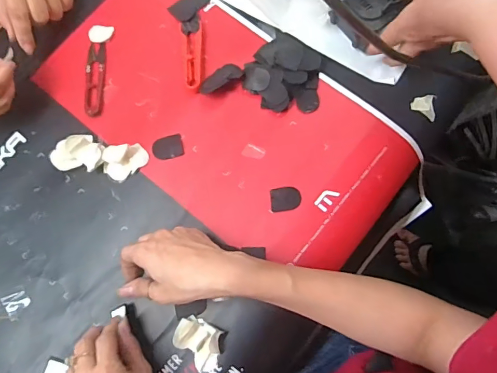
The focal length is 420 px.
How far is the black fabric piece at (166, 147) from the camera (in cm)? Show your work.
Edges: (152, 152), (183, 143)
Real span ≈ 3.8 cm
Apparent span = √((183 - 152)² + (152 - 143)²) = 32 px
Depth = focal length · real span / apparent span = 420 · 3.8 / 32 = 49.9 cm
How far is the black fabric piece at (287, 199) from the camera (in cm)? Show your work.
Edges: (270, 199), (301, 199)
Real span ≈ 3.6 cm
Apparent span = 301 - 270 = 31 px
Depth = focal length · real span / apparent span = 420 · 3.6 / 31 = 48.8 cm
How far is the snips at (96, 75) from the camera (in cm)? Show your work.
Edges: (96, 43), (94, 117)
Real span ≈ 9.3 cm
Apparent span = √((96 - 94)² + (117 - 43)²) = 74 px
Depth = focal length · real span / apparent span = 420 · 9.3 / 74 = 52.8 cm
